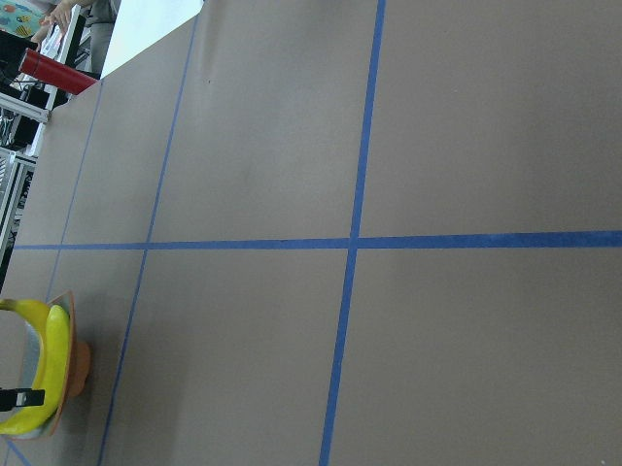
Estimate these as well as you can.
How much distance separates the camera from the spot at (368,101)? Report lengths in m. 0.428 m.
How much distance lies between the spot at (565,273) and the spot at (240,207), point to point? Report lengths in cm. 35.5 cm or so.
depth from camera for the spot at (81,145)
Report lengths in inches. Close to 40.1 in.
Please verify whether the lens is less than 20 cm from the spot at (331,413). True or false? False
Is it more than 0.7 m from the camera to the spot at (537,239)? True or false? False
